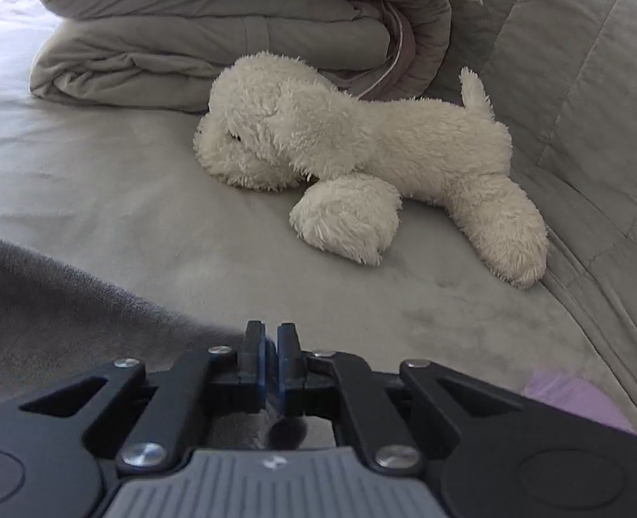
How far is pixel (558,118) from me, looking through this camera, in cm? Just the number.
41.6
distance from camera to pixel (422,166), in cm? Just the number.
34.8
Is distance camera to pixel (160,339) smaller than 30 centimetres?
Yes
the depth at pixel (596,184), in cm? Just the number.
37.7
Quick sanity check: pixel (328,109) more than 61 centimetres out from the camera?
No
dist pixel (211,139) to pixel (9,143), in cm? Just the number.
18.1
